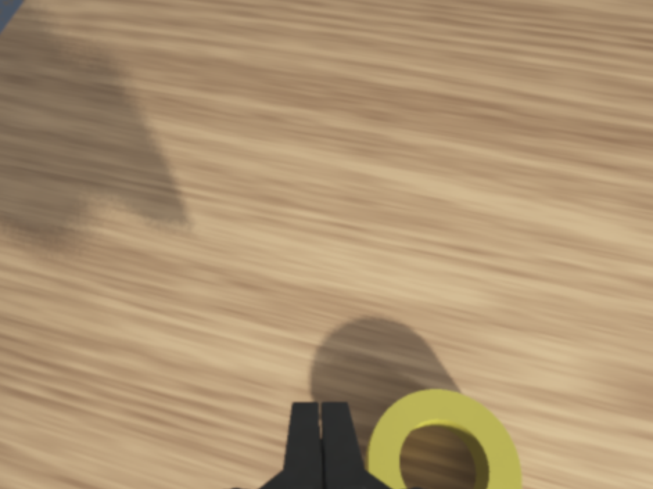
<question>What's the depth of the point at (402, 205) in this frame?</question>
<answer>0.253 m</answer>
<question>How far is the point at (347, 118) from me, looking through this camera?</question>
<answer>0.279 m</answer>
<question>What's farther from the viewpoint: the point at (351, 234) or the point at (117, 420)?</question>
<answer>the point at (351, 234)</answer>
